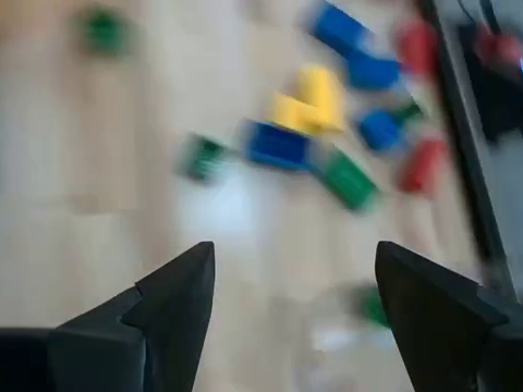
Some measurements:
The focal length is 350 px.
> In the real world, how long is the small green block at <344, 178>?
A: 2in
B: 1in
A: 2in
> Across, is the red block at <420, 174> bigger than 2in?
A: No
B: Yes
A: No
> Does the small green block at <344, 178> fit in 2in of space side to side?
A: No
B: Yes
B: Yes
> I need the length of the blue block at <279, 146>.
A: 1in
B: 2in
B: 2in
